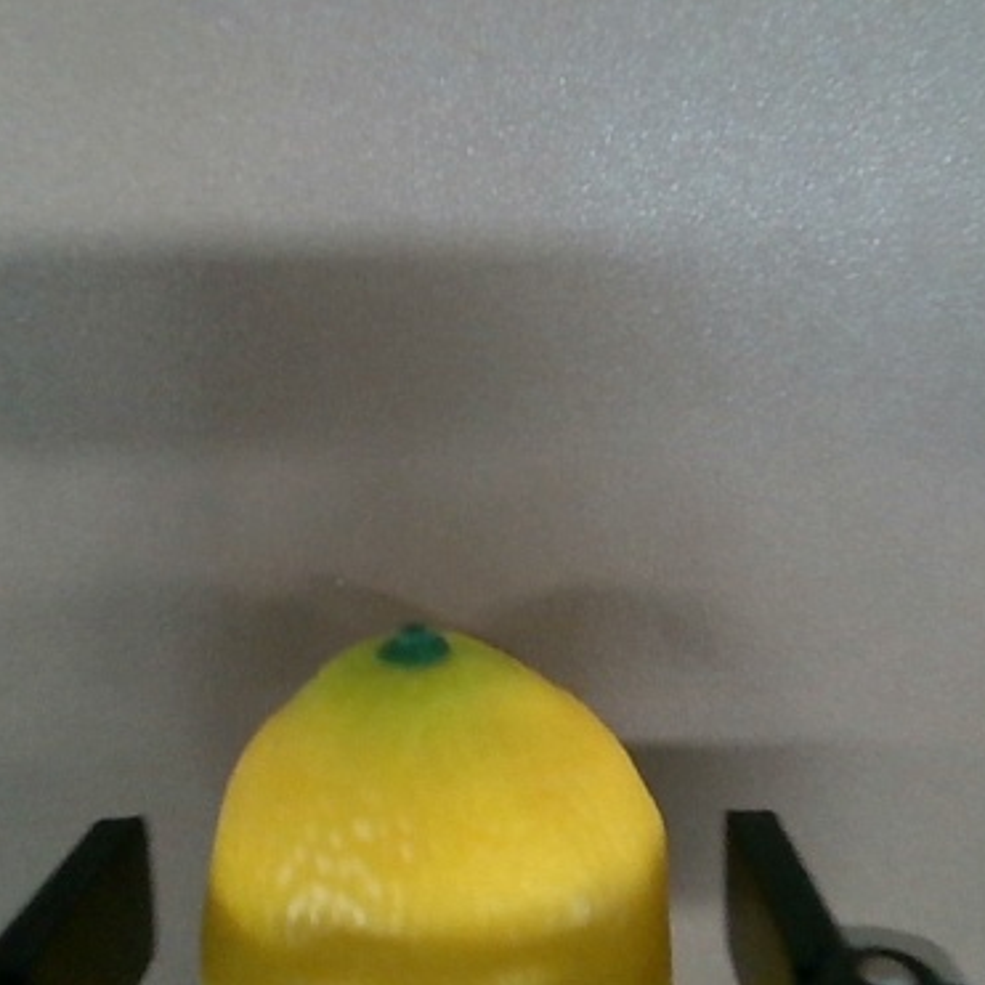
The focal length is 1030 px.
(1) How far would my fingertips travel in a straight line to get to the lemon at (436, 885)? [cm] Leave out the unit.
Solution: 5.1
